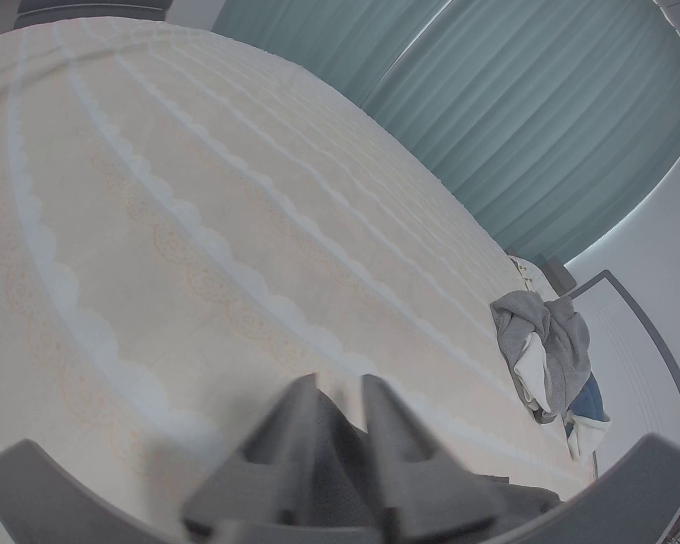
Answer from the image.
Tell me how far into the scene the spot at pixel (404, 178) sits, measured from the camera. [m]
0.490 meters
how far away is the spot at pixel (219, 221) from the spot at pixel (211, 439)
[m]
0.120 meters
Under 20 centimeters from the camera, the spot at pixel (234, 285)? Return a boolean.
True
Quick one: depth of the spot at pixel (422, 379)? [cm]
15.8 centimeters
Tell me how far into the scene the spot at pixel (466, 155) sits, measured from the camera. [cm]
112.8 centimeters
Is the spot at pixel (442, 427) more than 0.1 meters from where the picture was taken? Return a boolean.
True
